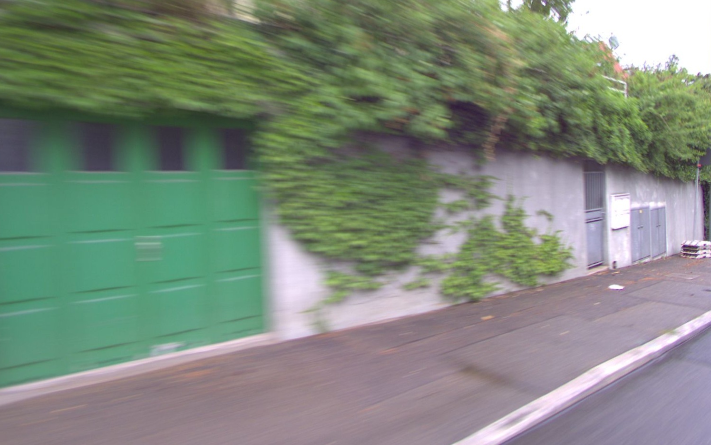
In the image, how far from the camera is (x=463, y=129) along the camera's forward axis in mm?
6180

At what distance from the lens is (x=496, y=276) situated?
6.95 m

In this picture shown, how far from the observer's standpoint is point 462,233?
651 centimetres

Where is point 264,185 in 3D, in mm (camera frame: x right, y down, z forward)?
(-907, -360, 4801)

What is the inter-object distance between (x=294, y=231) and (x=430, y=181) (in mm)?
1948

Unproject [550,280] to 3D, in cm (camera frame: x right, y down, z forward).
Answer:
(337, 96, 798)

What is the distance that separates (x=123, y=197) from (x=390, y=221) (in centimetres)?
274

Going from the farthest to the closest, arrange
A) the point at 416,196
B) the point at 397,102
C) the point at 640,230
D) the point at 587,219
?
the point at 640,230 → the point at 587,219 → the point at 416,196 → the point at 397,102

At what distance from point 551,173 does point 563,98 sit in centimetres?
146

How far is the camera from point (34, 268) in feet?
13.0

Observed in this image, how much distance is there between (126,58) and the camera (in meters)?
3.97

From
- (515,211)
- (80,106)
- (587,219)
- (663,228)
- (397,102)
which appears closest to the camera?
(80,106)

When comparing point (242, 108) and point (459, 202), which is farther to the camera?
point (459, 202)

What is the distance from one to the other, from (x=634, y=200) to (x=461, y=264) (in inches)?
260

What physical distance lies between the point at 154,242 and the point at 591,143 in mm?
7362

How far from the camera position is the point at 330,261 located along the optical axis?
525 centimetres

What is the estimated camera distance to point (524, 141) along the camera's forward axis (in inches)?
269

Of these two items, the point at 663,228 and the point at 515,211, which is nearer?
the point at 515,211

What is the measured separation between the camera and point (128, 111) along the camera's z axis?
13.0 ft

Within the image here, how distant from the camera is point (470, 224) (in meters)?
6.54

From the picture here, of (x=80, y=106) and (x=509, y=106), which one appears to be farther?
(x=509, y=106)

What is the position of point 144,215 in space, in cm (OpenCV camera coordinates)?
(-189, -6, 440)

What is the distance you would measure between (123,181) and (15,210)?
30.7 inches
